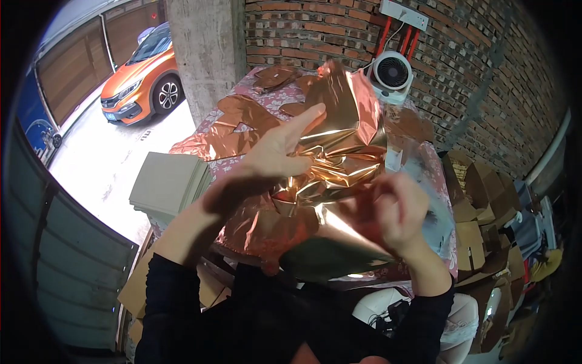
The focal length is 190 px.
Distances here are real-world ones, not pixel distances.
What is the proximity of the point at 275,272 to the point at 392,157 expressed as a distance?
17.79 inches

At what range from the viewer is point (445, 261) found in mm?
371

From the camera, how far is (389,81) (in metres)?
0.769

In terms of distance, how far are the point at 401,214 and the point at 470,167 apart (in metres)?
1.628

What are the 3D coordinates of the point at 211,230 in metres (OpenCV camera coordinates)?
(-0.122, 0.082, 0.249)

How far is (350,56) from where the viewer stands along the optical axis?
2.862 feet

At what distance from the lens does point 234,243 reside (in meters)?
0.400

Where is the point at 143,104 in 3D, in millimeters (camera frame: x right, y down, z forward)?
(-2154, -1017, 1875)

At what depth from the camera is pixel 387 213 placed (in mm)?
172

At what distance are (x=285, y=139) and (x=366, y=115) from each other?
125mm

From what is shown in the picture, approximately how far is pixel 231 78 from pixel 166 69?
6.425 ft

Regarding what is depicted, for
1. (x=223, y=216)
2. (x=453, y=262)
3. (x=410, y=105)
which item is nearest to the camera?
(x=223, y=216)

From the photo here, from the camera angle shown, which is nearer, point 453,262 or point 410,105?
point 453,262

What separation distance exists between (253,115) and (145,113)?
2.497m

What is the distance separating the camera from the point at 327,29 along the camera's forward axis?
769 mm

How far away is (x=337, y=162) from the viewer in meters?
0.256

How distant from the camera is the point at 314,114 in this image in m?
0.243

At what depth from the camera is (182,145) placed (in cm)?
56.5

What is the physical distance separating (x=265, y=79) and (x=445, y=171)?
4.283 ft

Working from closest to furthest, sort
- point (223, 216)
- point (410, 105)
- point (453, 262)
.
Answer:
point (223, 216)
point (453, 262)
point (410, 105)

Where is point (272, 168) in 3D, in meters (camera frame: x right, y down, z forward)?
(-0.025, -0.008, 0.212)

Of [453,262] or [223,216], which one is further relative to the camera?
[453,262]
